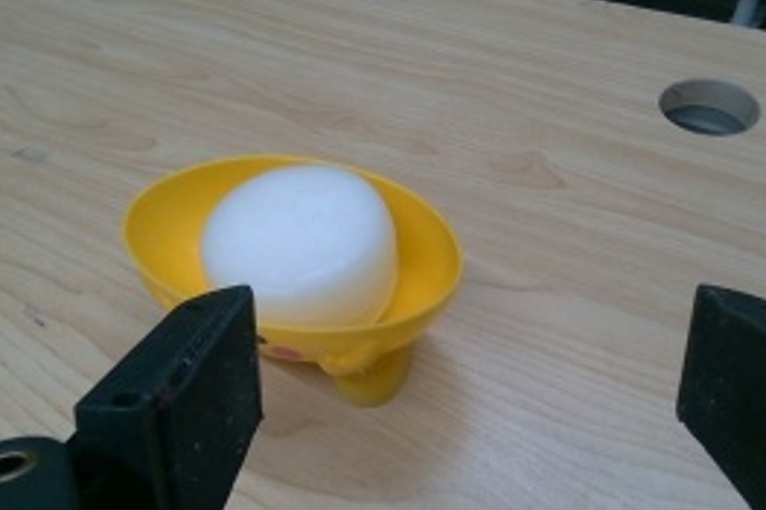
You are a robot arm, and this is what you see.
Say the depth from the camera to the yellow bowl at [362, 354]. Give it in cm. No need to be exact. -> 20 centimeters
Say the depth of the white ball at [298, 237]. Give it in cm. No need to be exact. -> 20 centimeters
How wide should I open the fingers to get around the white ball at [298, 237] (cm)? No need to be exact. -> 6 centimeters
